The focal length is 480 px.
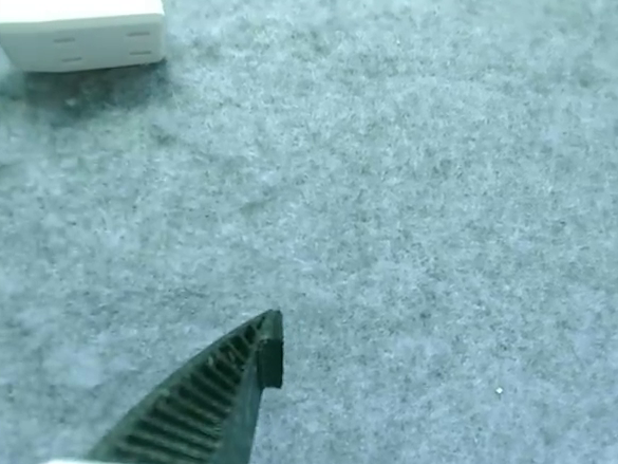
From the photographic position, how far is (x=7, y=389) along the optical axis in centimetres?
13.7

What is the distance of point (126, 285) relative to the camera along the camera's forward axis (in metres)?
0.149

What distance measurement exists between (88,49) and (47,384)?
0.344 feet

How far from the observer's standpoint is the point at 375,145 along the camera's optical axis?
6.83 inches

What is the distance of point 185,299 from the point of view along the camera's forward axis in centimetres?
15.0

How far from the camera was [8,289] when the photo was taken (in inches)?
5.70

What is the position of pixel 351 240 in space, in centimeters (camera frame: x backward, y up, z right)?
(-16.2, -0.3, 1.4)

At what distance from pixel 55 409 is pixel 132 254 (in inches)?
1.92

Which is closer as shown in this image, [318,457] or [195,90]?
[318,457]

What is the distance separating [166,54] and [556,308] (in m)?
0.165

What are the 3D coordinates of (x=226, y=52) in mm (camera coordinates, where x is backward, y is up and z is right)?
(-176, 66, -30)

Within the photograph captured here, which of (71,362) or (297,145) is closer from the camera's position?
(71,362)

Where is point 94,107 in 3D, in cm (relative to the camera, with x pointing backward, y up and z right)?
(-16.4, 4.2, -7.3)

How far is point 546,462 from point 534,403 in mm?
18

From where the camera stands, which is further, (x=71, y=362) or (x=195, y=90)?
(x=195, y=90)

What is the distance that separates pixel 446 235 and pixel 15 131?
149 mm

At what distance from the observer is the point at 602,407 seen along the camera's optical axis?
0.158 metres

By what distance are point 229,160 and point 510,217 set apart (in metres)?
0.103

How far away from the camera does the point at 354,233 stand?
16.3cm

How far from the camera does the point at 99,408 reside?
0.456ft

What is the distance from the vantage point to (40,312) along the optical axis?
0.472 feet
